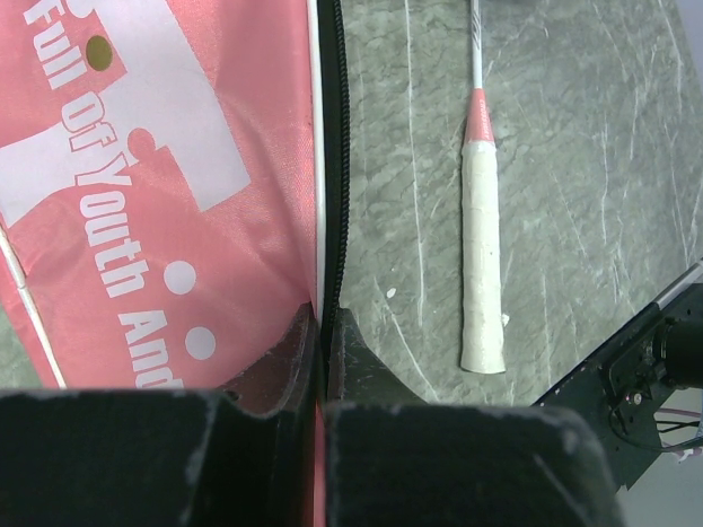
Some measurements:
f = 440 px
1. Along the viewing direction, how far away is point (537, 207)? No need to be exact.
15 in
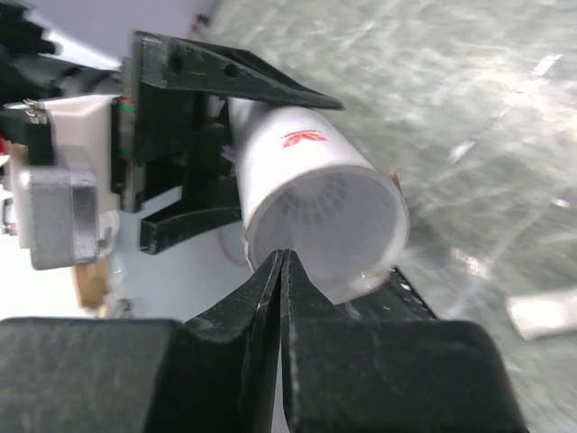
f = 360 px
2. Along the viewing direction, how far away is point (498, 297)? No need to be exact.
11 in
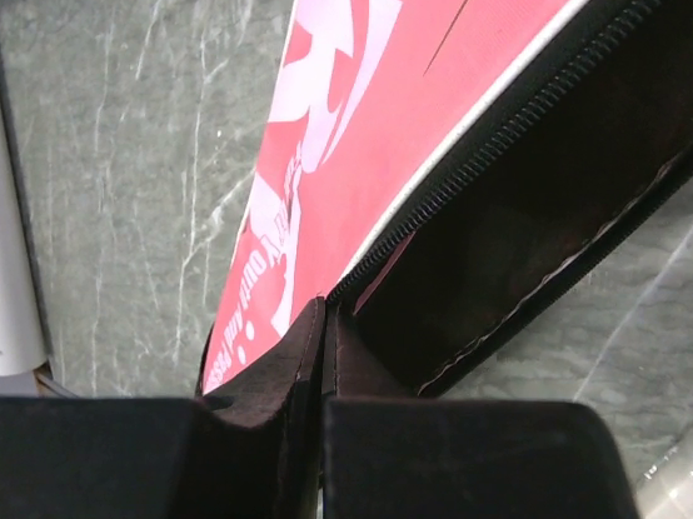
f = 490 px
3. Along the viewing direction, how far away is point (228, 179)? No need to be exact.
13 in
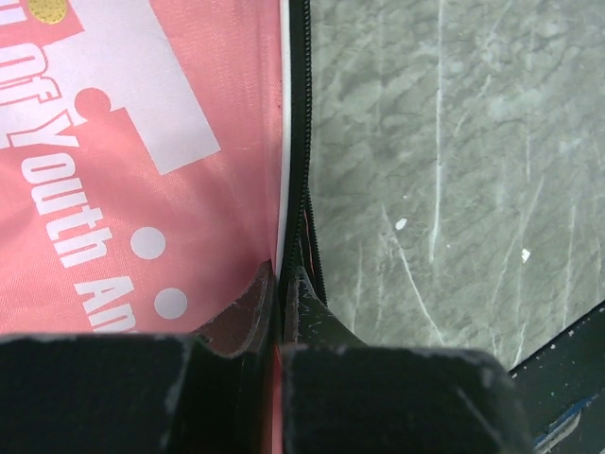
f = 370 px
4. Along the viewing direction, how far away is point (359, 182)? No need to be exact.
8 in
